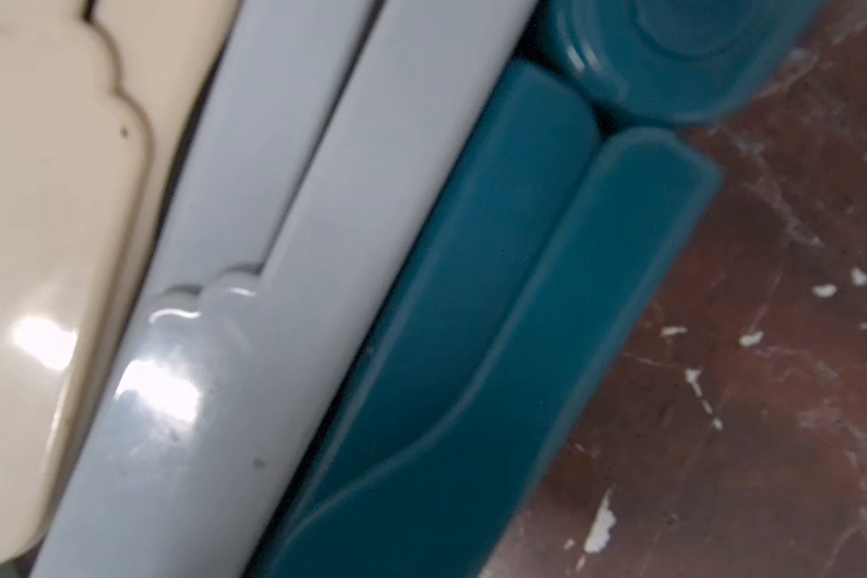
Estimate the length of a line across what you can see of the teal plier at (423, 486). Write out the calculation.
True size ≈ 3.0 cm
Edge pixels: (326, 435), (504, 529)
Size in pixels = √((504 − 326)² + (529 − 435)²) = 201 px
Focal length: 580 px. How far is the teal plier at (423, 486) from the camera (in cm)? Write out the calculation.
Distance = focal length × true size / size in pixels = 580 × 3.0 / 201 = 8.7 cm
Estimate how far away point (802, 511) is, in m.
0.116
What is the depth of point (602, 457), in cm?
11.5
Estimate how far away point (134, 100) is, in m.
0.082
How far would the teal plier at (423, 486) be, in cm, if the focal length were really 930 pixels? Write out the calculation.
Distance = focal length × true size / size in pixels = 930 × 3.0 / 201 = 13.9 cm
